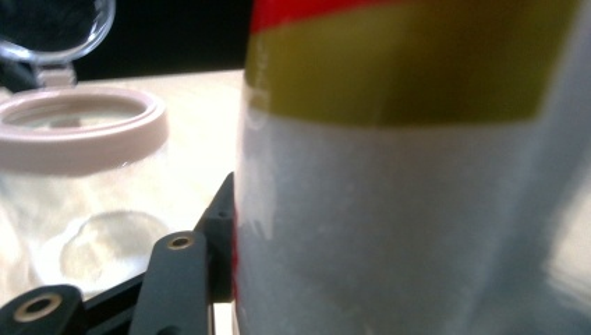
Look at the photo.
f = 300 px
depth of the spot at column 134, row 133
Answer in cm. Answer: 13.8 cm
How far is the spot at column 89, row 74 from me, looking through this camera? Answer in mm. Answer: 582 mm
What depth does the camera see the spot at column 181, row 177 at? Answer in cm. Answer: 28.0 cm
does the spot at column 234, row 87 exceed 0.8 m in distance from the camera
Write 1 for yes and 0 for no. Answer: 0
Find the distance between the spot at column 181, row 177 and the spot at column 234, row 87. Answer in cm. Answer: 34.3 cm
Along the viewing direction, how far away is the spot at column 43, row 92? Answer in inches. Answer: 6.5 in
